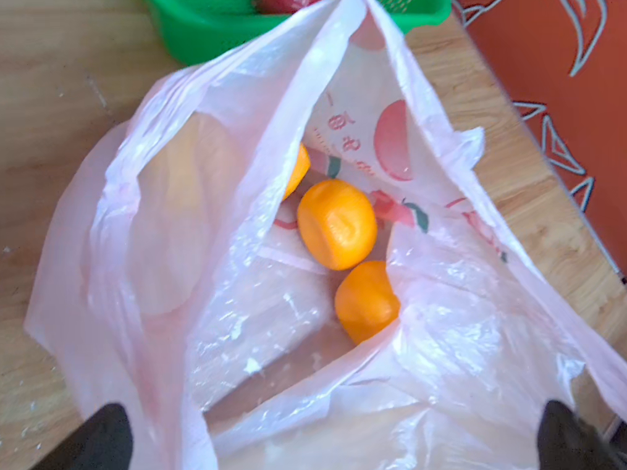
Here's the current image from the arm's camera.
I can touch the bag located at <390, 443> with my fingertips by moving 4.3 centimeters to the right, 19.0 centimeters down and 12.1 centimeters forward.
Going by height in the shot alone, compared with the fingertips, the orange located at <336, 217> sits higher.
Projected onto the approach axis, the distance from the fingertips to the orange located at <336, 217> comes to 24.2 centimeters.
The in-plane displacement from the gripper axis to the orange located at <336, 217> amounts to 0.8 centimeters to the right and 9.1 centimeters down.
